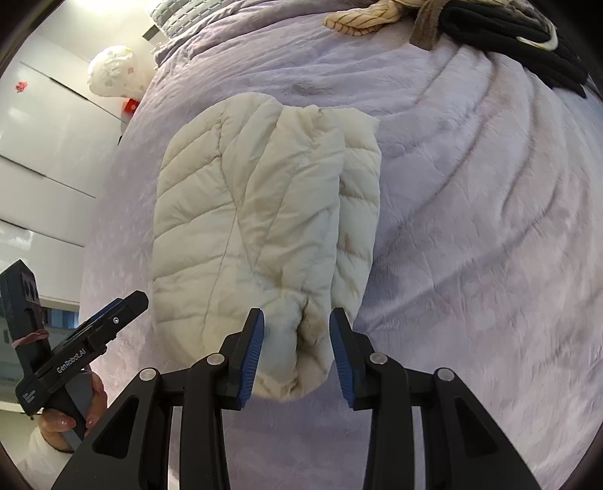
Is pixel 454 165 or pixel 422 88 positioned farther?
pixel 422 88

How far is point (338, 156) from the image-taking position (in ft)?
0.480

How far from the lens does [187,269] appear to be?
176 millimetres

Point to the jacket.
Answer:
(263, 210)

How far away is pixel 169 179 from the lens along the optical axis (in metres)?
0.213

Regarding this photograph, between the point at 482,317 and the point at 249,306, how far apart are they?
19.7 centimetres

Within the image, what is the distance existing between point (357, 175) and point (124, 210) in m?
0.588

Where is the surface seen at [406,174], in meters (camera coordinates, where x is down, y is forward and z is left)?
(-0.086, 0.209, -0.114)

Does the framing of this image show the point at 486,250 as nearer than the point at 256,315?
No

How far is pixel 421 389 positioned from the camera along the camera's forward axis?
2.40 inches

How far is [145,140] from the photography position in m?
0.557

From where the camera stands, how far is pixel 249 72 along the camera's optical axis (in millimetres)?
393

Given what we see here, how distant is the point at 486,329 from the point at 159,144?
2.384ft

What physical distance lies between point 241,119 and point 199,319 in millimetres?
163

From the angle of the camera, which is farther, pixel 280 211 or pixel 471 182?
pixel 471 182

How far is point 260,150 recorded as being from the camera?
0.523 feet

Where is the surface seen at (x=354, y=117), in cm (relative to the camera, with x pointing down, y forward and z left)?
(-12.1, 17.0, -5.1)

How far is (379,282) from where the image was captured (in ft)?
0.670
